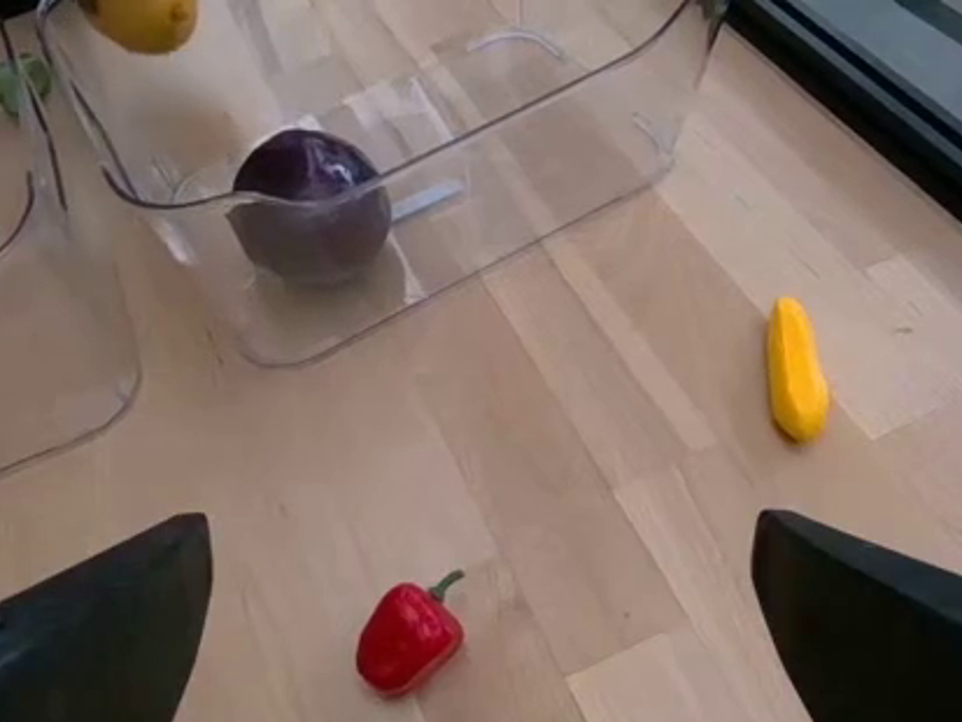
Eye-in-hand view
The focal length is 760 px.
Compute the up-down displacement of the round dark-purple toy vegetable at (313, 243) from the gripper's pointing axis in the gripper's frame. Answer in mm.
In the eye-in-hand camera, the up/down gap between the gripper's aim and the round dark-purple toy vegetable at (313, 243) is 17 millimeters up.
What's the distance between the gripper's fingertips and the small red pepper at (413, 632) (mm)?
The small red pepper at (413, 632) sits 143 millimeters from the gripper's fingertips.
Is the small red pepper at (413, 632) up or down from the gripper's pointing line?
In the gripper frame, pointing straight at the small red pepper at (413, 632) requires the gripper to move down.
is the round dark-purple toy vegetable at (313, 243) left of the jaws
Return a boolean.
true
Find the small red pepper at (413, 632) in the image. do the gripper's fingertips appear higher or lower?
In the image, the gripper's fingertips appear higher than the small red pepper at (413, 632).
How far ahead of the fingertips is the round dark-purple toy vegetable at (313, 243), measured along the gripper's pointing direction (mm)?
In the pointing direction, the distance still to close between the jaws and the round dark-purple toy vegetable at (313, 243) is 202 millimeters.
